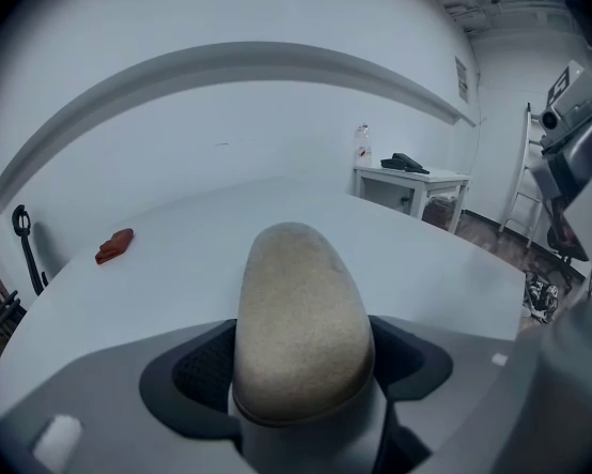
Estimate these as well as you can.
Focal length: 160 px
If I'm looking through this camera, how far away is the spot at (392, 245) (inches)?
7.8 in
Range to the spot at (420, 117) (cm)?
107.0 cm
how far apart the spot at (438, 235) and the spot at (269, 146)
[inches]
36.3 in
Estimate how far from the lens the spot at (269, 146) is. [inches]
34.0 in
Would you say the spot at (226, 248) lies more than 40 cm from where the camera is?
No
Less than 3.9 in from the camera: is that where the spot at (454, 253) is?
No
